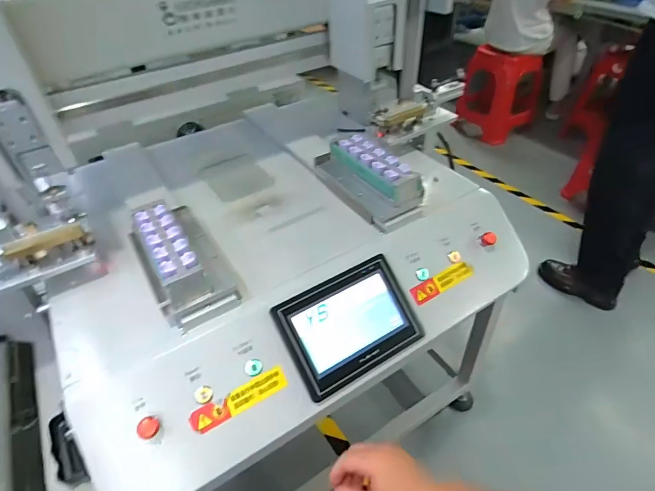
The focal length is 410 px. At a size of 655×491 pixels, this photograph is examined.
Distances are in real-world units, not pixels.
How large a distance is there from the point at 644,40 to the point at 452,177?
30.61 inches

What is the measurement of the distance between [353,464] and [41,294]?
538 millimetres

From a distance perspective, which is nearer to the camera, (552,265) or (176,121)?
(176,121)

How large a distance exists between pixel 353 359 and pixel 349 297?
245 millimetres

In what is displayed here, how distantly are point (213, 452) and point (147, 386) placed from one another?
117 millimetres

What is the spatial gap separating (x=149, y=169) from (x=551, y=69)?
252.1 cm

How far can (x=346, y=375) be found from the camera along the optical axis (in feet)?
1.896

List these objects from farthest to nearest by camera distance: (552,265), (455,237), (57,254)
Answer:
(552,265) > (455,237) > (57,254)

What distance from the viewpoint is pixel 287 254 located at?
690 millimetres

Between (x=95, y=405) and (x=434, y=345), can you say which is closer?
(x=95, y=405)

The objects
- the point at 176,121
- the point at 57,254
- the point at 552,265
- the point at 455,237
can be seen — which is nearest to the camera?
the point at 57,254

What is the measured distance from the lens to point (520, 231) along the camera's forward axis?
2051mm

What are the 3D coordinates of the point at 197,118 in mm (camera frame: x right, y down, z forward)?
(-340, -332, 1072)

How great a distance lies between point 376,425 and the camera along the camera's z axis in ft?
4.012

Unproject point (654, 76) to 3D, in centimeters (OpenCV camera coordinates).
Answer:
(86.2, -44.5, 107.9)

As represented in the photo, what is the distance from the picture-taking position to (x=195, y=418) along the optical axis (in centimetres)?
51.4

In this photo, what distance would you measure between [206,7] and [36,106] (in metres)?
0.280

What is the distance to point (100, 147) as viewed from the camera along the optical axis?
956 mm

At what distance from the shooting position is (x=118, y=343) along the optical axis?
21.20 inches

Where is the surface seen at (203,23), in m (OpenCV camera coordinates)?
(-0.189, -0.338, 0.624)

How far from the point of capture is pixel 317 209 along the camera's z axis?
0.746m

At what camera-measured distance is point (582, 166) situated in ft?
6.147

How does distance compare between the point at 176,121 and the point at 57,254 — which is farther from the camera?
the point at 176,121
